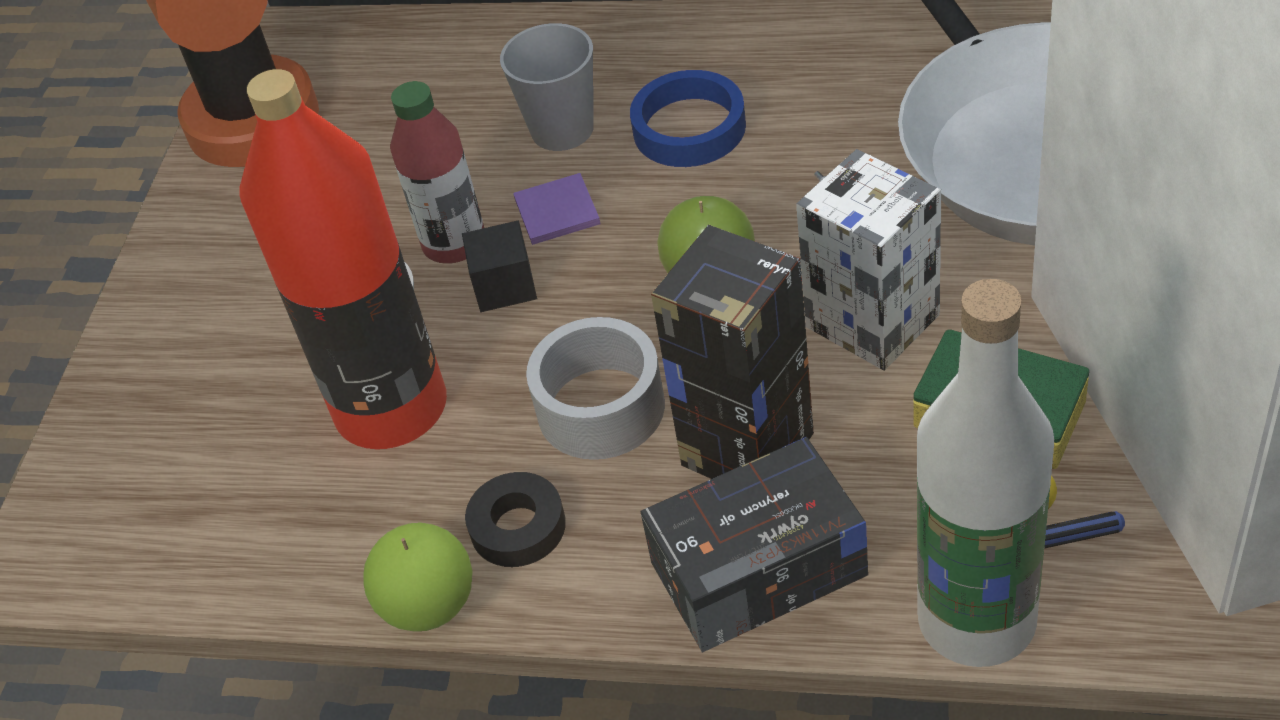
Given the spot at (314, 370) and the spot at (986, 537), the farther one from the lens is the spot at (314, 370).
The bottle @ (339, 270) has a depth from the camera of 110.7 cm.
The spot at (807, 172) appears at a camera distance of 138.2 cm.
Measured from the camera, the box @ (734, 351) is 105.8 cm away.
The depth of the spot at (1097, 532) is 110.9 cm.
The z-distance from the camera to the spot at (882, 98) is 143.0 cm.
From the look of it, the spot at (1095, 420) is 118.1 cm from the camera.
